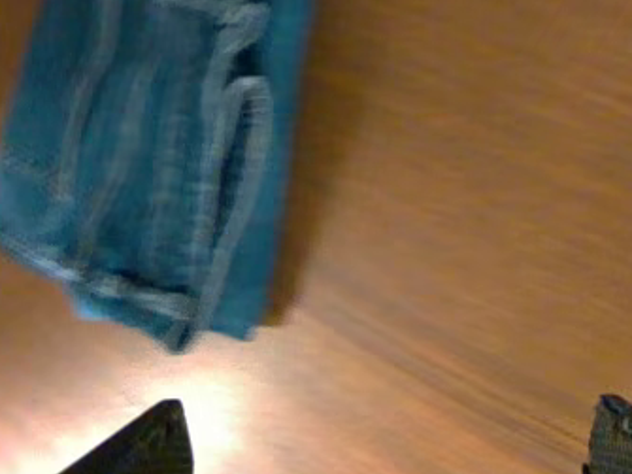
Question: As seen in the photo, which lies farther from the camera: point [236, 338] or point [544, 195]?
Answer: point [236, 338]

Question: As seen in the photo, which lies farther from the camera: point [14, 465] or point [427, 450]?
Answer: point [14, 465]

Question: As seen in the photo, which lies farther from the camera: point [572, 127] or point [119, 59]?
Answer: point [119, 59]

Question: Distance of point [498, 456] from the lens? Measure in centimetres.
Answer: 34.2 cm

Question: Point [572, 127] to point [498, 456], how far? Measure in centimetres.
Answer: 18.9 cm

